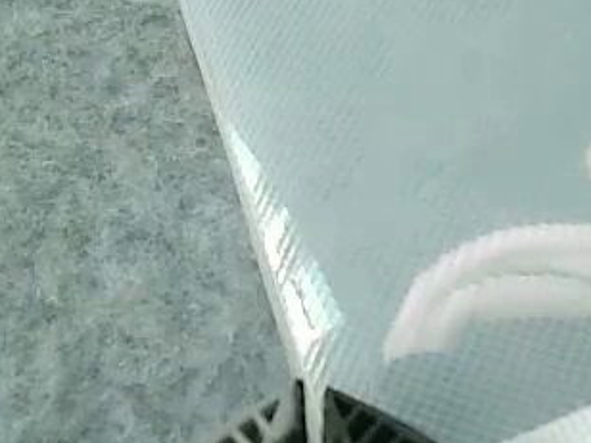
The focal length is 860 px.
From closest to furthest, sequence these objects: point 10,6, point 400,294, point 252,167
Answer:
point 400,294
point 252,167
point 10,6

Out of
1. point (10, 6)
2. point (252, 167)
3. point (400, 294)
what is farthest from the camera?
point (10, 6)

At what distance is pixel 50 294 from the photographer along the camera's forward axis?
19.6 centimetres

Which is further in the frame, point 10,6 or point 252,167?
point 10,6

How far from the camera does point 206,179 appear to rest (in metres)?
0.198

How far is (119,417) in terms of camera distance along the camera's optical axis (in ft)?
0.590

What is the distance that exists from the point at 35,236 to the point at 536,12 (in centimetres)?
12.3

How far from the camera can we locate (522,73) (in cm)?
18.4

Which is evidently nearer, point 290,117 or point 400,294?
point 400,294

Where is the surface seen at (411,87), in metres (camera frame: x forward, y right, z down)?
(0.189, 0.025, -0.029)

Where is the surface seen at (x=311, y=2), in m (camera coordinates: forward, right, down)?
(0.211, 0.004, -0.052)

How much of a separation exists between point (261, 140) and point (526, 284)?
0.223 ft

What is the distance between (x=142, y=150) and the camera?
8.09 inches

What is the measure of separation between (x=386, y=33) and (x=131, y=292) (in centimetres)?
8.1

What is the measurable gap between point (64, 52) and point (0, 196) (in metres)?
0.039

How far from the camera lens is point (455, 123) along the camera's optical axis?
0.182m

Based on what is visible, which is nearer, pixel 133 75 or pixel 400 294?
pixel 400 294

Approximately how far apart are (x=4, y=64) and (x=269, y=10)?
0.219 ft

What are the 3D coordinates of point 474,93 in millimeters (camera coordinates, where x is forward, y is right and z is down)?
(184, 38, -28)

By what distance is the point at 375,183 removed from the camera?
0.590ft

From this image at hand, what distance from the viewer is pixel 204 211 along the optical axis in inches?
7.67

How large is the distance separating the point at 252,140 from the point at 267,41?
0.091 feet

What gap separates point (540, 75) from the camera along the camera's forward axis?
0.599 ft
